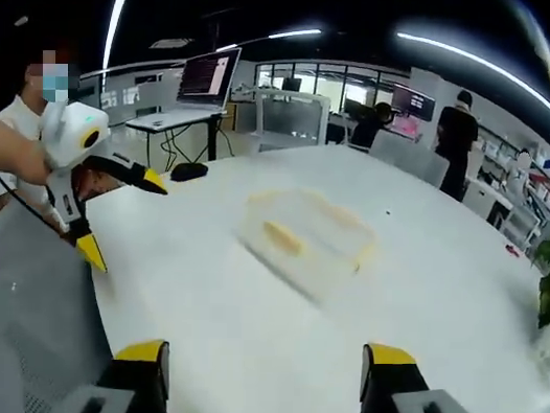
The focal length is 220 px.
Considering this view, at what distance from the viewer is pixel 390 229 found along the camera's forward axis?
0.42 meters

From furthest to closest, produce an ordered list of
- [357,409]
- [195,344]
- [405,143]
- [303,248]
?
[405,143] > [303,248] > [195,344] > [357,409]

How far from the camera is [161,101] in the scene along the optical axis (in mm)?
4074

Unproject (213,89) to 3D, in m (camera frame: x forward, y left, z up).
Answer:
(0.672, 0.202, 0.416)

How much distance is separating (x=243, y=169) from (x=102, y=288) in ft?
1.53

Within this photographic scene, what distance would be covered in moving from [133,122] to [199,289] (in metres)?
0.68

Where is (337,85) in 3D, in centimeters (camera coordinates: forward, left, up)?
(441.4, -144.7, 284.2)

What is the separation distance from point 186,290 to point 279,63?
19.405ft

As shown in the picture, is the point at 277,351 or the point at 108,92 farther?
the point at 108,92

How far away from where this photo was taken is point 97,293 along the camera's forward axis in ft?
0.69

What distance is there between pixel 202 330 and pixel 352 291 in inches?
7.82

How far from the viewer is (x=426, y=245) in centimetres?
38.2

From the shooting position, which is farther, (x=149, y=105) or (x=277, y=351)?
(x=149, y=105)

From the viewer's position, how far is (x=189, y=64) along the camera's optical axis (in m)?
0.75

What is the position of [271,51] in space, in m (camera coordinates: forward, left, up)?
(4.663, 0.019, 4.024)

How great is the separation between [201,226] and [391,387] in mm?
356

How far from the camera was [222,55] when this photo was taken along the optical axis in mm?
638

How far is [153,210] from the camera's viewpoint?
0.39 m

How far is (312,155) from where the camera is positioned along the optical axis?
2.651ft

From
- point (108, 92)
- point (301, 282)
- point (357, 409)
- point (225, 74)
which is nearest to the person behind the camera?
point (357, 409)

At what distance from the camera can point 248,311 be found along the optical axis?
0.754 ft

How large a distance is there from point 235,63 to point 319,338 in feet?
2.48

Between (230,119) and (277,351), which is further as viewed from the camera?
(230,119)
